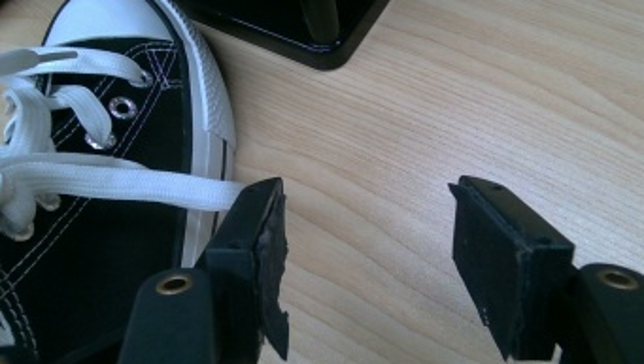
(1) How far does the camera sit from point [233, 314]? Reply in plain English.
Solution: It's 7.4 cm away.
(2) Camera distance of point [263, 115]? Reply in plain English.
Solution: About 20.5 cm from the camera.
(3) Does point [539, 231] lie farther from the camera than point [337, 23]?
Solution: no
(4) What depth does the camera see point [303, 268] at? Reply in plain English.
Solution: Close to 17.1 cm.
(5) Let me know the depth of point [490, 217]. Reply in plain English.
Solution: The depth is 8.1 cm.
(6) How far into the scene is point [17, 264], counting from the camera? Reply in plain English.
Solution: About 11.0 cm from the camera.
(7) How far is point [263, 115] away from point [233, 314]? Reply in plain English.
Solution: Estimated: 14.4 cm.
